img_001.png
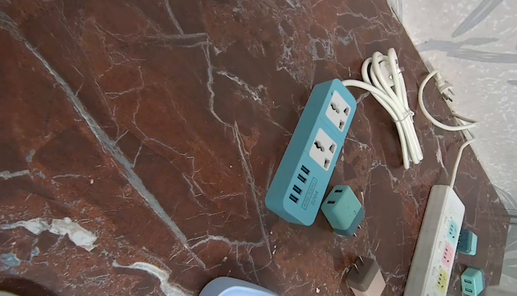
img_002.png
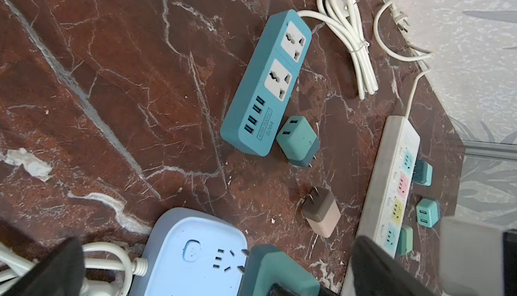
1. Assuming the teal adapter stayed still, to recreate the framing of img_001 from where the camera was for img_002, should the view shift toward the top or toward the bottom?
toward the top
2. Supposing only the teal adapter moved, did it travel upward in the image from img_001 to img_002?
yes
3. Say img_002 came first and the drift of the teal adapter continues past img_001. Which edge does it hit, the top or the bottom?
the bottom
